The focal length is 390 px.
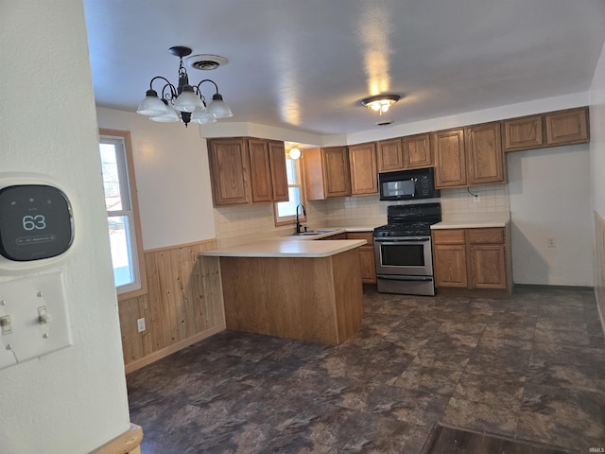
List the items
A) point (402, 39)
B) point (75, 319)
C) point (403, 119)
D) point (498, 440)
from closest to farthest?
point (75, 319), point (498, 440), point (402, 39), point (403, 119)

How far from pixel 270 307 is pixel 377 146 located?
2845 millimetres

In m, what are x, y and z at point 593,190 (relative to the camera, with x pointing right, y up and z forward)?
(3.02, 0.38, 4.09)

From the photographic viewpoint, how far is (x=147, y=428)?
246 cm

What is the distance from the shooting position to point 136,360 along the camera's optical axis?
3426 millimetres

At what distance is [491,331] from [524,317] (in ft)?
1.85

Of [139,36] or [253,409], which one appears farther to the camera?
[253,409]

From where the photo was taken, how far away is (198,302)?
406cm

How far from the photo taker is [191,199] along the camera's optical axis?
3977 millimetres

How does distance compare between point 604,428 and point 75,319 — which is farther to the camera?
point 604,428

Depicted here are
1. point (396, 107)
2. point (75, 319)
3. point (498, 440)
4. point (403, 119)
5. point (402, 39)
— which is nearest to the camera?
point (75, 319)

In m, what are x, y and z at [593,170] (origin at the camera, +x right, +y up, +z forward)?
(2.98, 0.58, 4.02)

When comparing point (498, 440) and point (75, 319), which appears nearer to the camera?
point (75, 319)

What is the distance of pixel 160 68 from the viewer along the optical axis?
257cm

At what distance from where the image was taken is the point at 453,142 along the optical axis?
4938mm

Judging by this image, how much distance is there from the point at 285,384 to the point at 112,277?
252 cm

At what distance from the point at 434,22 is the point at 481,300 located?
3.45 metres

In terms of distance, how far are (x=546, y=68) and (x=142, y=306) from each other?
3986 mm

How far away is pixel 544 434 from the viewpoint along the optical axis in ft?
6.78

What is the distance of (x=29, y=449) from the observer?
521 mm

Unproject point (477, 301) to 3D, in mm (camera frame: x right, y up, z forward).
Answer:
(2051, -868, 4598)

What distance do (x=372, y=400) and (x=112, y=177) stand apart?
8.90 ft

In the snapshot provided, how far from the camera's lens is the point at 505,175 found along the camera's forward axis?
186 inches
